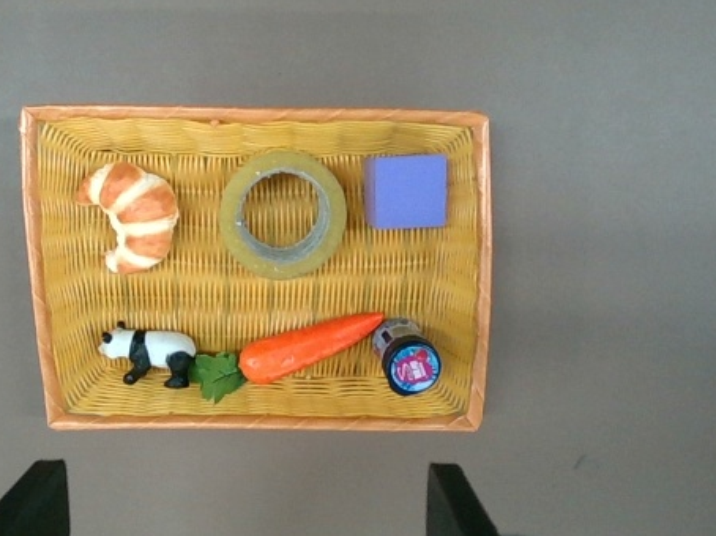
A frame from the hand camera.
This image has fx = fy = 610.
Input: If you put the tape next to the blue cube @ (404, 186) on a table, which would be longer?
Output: the tape
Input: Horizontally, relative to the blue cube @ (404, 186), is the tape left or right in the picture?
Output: left
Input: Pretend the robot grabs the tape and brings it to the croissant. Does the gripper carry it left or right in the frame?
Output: left
